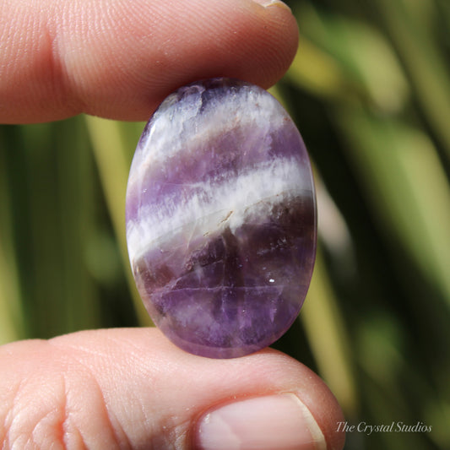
The estimated depth of the oval polished stone from the camera is 8 cm.
Physically, the oval polished stone is about 3 cm in length.
Side to side, the width of the oval polished stone is about 2 cm.
